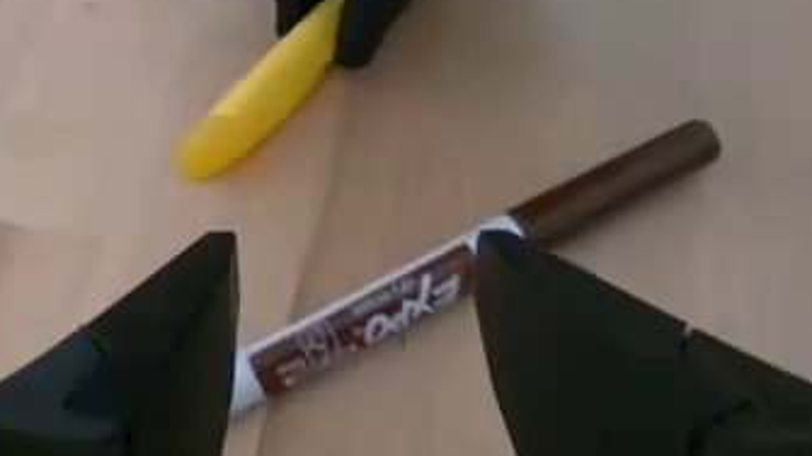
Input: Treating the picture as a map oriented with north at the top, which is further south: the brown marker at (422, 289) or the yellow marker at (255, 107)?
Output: the brown marker
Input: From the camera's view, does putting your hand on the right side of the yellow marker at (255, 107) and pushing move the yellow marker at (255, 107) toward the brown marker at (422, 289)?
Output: no
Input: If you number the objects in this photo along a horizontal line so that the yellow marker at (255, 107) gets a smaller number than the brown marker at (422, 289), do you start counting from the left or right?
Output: left
